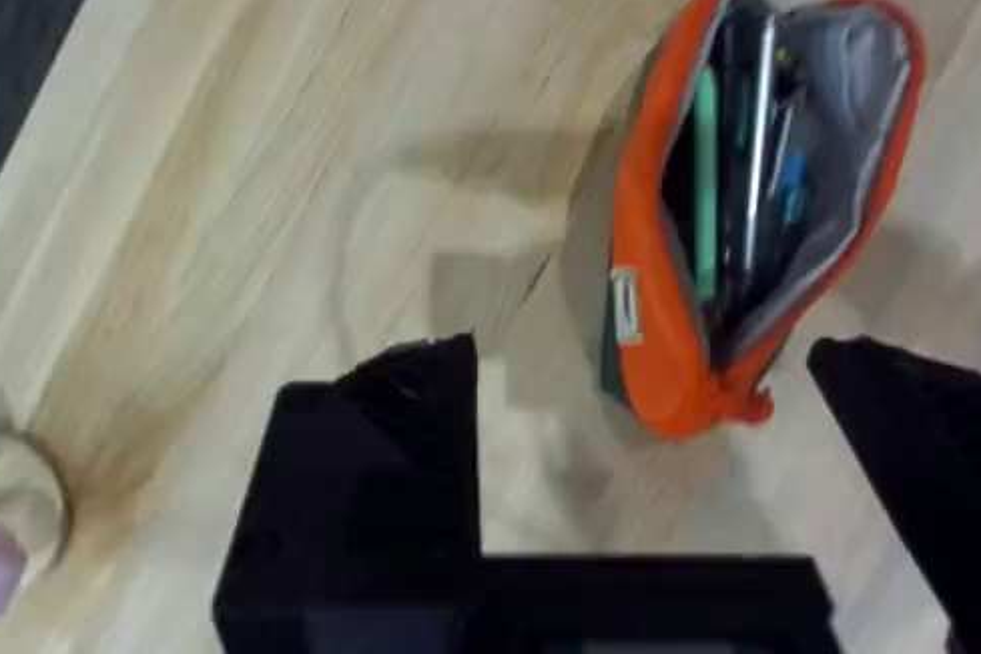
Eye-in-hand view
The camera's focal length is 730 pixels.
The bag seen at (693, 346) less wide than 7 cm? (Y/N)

N.

